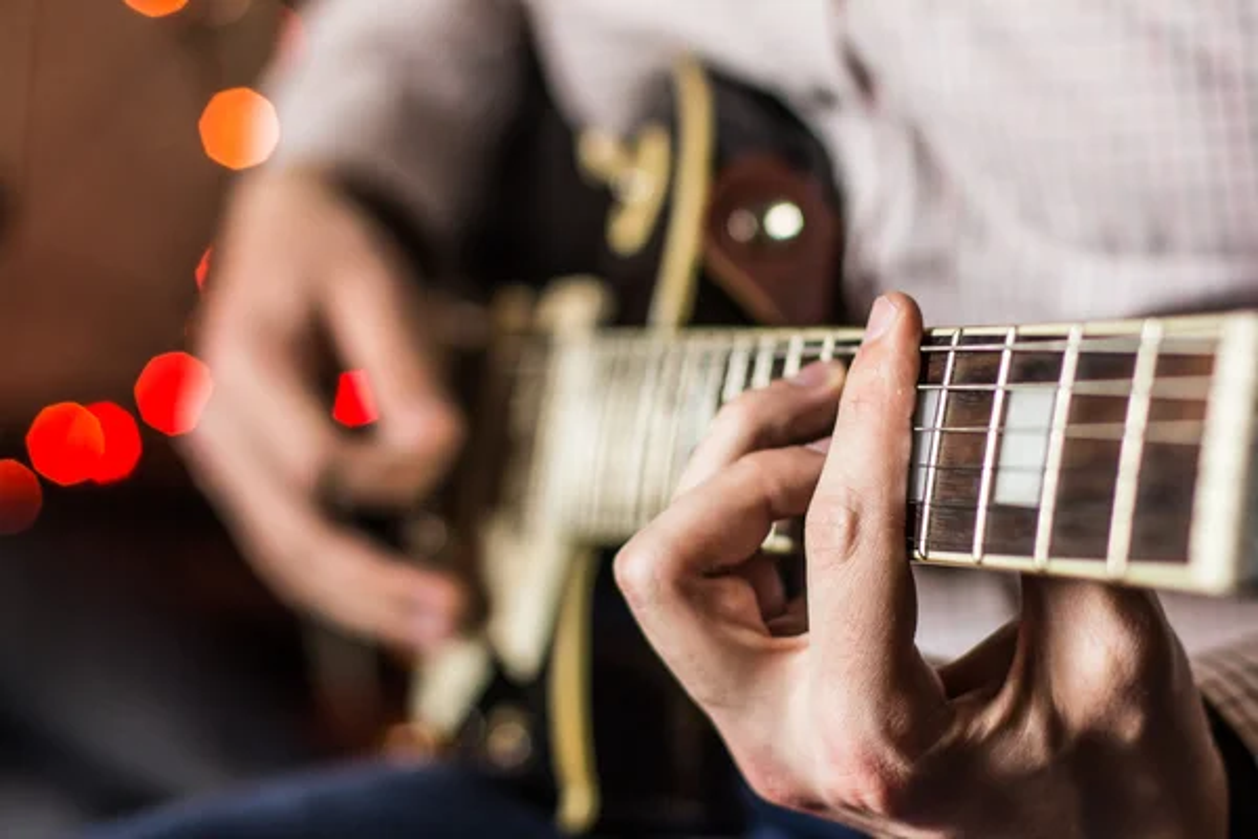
distance camera the fret wire at (1133,452)
(in cm)
Estimated at 30.6cm.
Looking at this photo, what's the depth of the spot at (992,208)? (in cm)
It's roughly 41.7cm from the lens.
How far does the camera sit from the spot at (1009,105)? (in cm)
The spot at (1009,105) sits about 40.0cm away.
Find the depth of the spot at (764,538). (in cm)
Somewhere near 35.6cm.
How far into the scene is the spot at (695,565), counting from the camera? (in cm)
The depth is 36.0cm.
